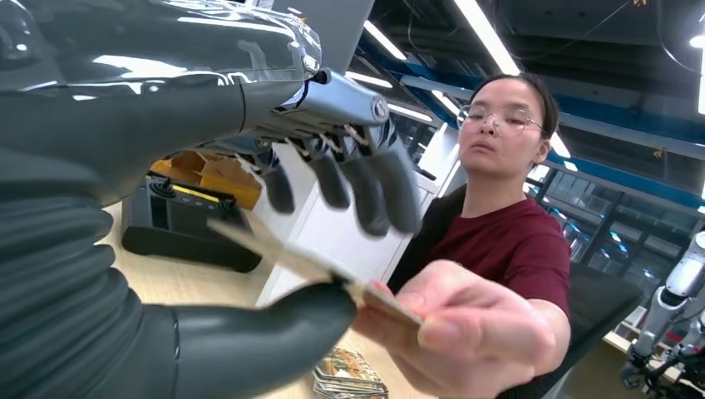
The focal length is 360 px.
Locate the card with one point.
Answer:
(283, 254)

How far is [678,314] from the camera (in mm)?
1421
